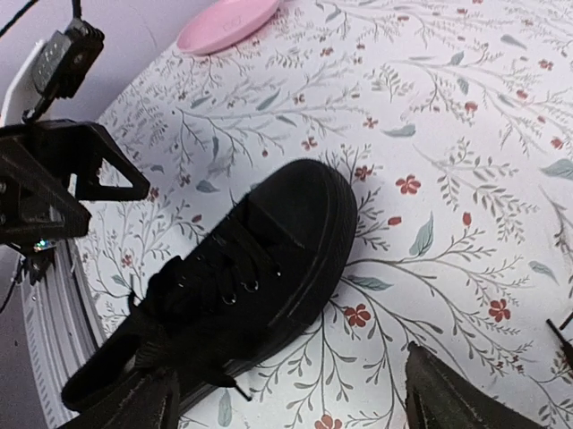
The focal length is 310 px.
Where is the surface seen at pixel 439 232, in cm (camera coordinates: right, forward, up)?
(9.7, 17.9, -1.3)

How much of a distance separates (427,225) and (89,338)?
33.4 cm

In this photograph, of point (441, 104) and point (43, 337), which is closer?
point (441, 104)

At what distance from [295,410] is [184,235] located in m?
0.174

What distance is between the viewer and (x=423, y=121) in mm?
220

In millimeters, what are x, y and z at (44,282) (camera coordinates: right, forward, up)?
(-359, 342, -103)

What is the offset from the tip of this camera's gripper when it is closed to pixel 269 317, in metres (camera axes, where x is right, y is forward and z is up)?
(-0.012, 0.071, -0.006)

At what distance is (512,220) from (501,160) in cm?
4.7

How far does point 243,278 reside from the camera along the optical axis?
0.563ft

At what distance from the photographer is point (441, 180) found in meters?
0.193

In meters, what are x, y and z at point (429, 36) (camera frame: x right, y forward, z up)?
(0.150, 0.262, 0.187)

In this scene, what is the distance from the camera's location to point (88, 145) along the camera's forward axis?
21.0 cm

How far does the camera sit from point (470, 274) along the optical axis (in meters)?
0.159

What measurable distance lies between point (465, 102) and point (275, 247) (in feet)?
0.635

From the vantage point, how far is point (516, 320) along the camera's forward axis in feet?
0.443

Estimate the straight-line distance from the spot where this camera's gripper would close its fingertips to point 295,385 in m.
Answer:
0.095

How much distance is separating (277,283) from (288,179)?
66 mm

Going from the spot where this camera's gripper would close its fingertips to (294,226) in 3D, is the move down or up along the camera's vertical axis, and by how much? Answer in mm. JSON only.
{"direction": "up", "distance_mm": 45}

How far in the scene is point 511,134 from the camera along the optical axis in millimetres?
184

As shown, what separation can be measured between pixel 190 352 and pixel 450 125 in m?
0.241

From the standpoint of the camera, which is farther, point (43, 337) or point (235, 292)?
point (43, 337)

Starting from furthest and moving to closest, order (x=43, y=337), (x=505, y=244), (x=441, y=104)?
(x=43, y=337) → (x=441, y=104) → (x=505, y=244)

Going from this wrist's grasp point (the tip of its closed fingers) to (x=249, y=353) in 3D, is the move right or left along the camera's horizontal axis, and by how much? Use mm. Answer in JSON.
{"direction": "left", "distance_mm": 24}

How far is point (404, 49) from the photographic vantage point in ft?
0.871

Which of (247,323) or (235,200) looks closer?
(247,323)

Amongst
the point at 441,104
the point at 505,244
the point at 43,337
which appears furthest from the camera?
the point at 43,337

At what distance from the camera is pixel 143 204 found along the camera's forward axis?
0.311 m
